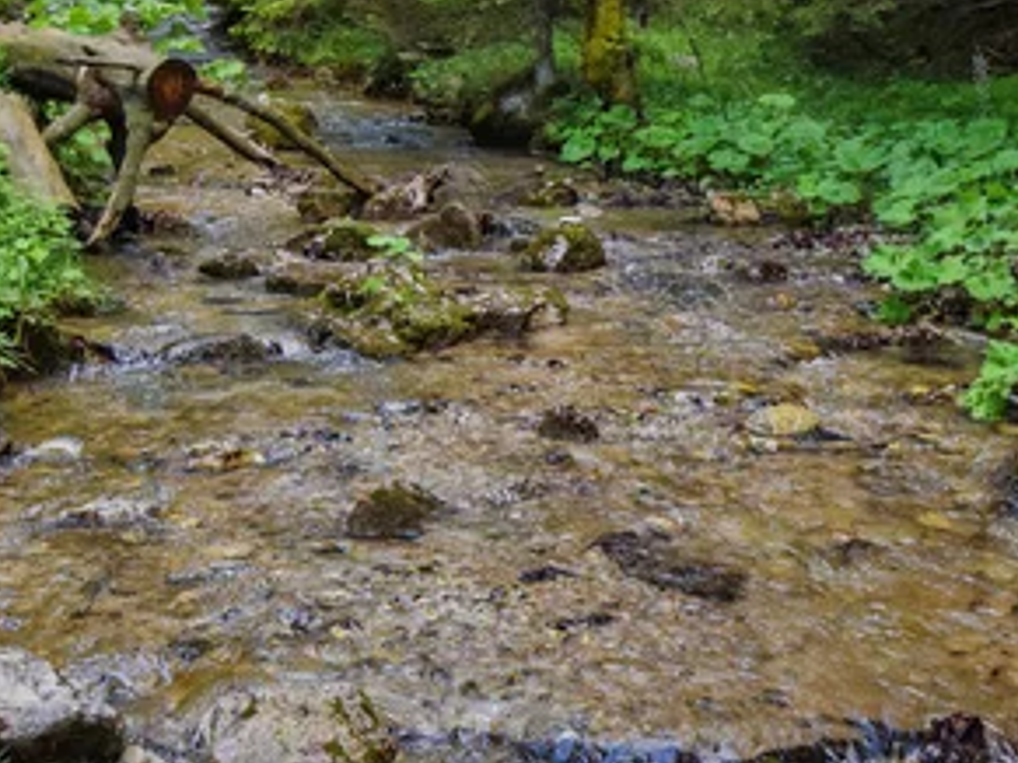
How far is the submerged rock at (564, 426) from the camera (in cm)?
642.2
